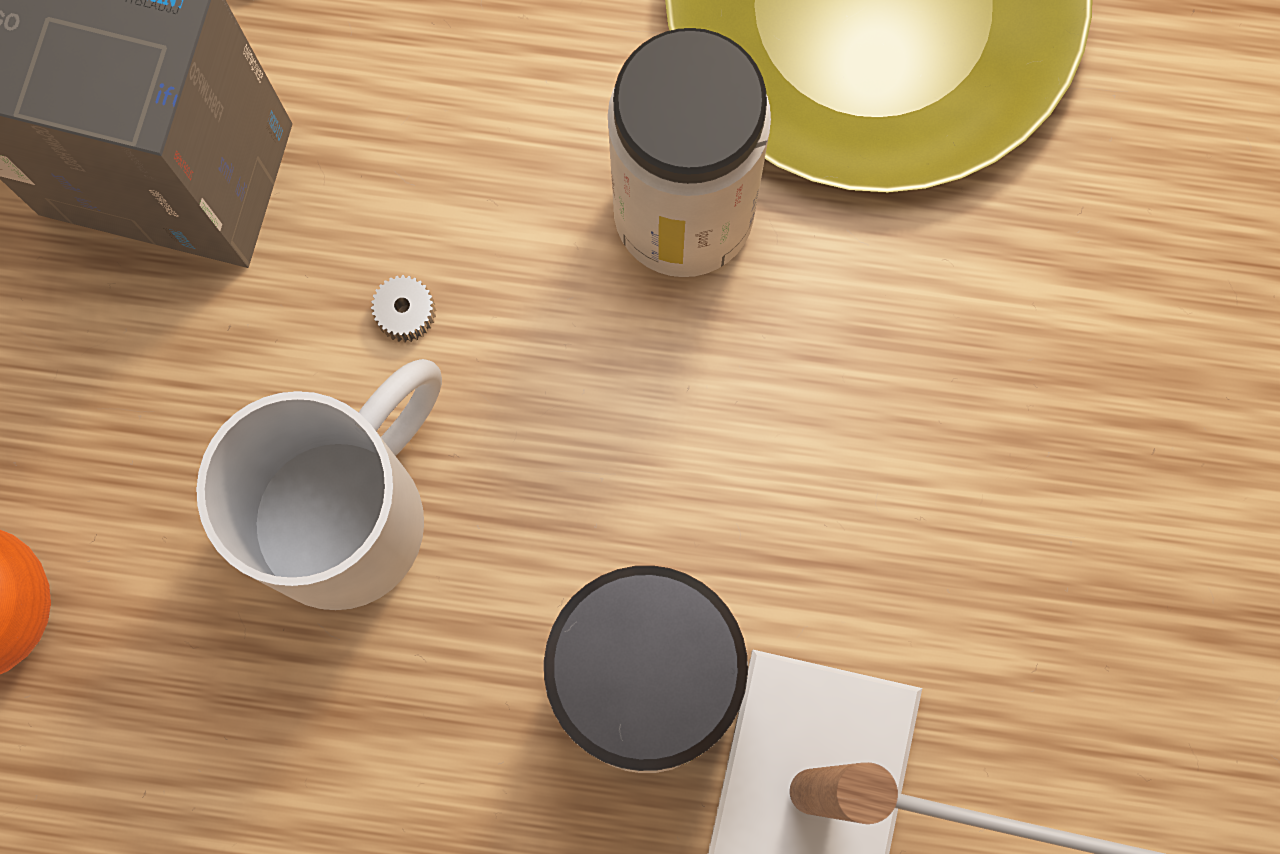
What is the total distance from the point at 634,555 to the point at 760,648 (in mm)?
65

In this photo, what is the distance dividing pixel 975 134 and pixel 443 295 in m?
0.239

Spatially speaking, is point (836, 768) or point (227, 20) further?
point (227, 20)

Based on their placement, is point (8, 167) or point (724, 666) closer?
point (724, 666)

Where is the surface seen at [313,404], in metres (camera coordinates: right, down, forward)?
(-0.124, -0.009, 0.729)

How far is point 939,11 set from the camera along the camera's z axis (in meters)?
0.849

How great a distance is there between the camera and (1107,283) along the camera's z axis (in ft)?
2.724

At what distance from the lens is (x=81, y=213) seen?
812 mm

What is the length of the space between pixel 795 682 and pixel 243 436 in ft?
0.795

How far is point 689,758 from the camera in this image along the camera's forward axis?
0.689 meters

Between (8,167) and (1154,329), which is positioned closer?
(8,167)

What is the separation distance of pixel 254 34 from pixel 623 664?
0.347m

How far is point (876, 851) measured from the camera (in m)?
0.772

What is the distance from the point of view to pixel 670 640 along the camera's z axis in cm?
69.3

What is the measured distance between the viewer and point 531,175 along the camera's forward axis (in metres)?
0.841

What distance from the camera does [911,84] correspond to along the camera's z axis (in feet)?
2.766

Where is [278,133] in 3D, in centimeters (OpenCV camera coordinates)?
(-15.5, -12.6, 82.6)
